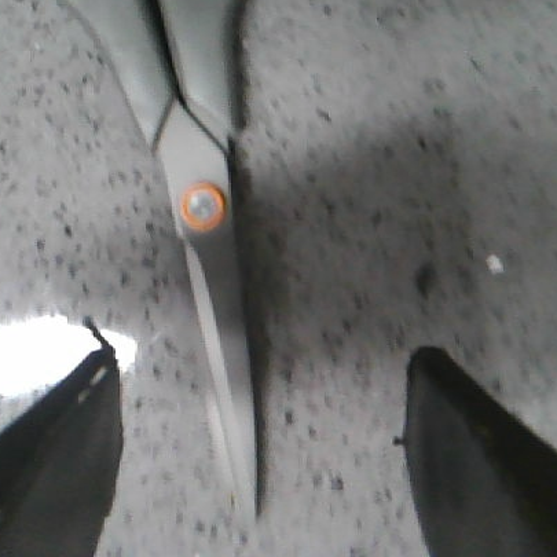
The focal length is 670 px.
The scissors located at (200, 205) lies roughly 5.9cm from the fingertips.
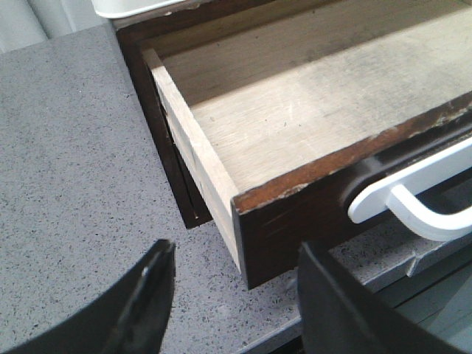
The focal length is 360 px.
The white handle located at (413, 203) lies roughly 9.6cm from the fingertips.
